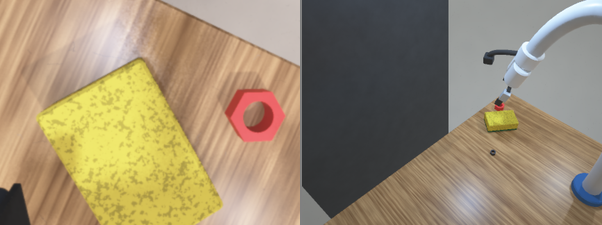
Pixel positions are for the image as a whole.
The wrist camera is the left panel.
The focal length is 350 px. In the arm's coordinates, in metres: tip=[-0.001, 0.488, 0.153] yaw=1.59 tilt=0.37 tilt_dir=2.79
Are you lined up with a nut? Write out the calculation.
Nut: pixel (267, 120)
Going straight down, the gripper lands at: (165, 130)
Offset right in the picture ≈ 0.071 m
Offset up in the picture ≈ -0.003 m
Picture right, in the arm's axes = (cos(yaw), sin(yaw)) = (cos(1.59), sin(1.59)) = (-0.019, 1.000)
Picture up, in the arm's axes = (-sin(yaw), cos(yaw)) = (-1.000, -0.019)
Move = offset right × picture right + offset up × picture up = 0.071 × (-0.019, 1.000) + (-0.003) × (-1.000, -0.019) = (0.002, 0.071) m
Goal = tip + move = (-0.001, 0.488) + (0.002, 0.071) = (0.001, 0.559) m
Distance to move = √(0.002² + 0.071²) = 0.071 m
Lined up (within 0.02 m)? 0.071 ≥ 0.02, so no
